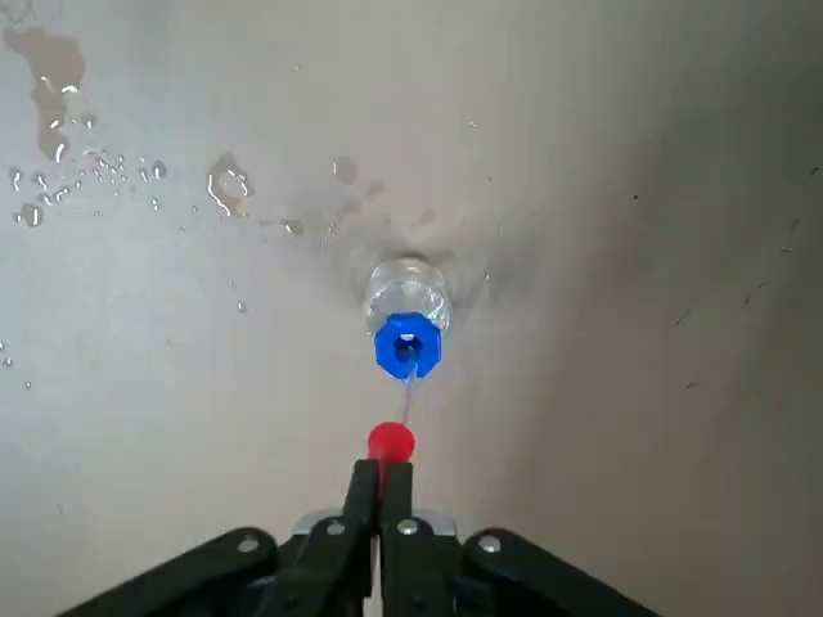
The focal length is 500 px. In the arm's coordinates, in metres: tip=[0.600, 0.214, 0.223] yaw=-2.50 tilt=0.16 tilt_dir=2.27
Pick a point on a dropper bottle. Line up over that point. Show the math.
Dropper bottle: at (405, 315)
Going straight down, the gripper lands at: (395, 357)
Offset right in the picture ≈ 0.006 m
Offset up in the picture ≈ 0.022 m
Picture right, in the arm's axes = (cos(yaw), sin(yaw)) = (cos(-2.50), sin(-2.50)) = (-0.801, -0.598)
Picture up, in the arm's axes = (-sin(yaw), cos(yaw)) = (0.598, -0.801)
Move = offset right × picture right + offset up × picture up = 0.006 × (-0.801, -0.598) + 0.022 × (0.598, -0.801) = (0.008, -0.021) m
New position = tip + move = (0.600, 0.214) + (0.008, -0.021) = (0.608, 0.193) m
Length of the move = √(0.008² + (-0.021)²) = 0.022 m
Lined up before moving (within 0.02 m)? 0.022 ≥ 0.02, so no
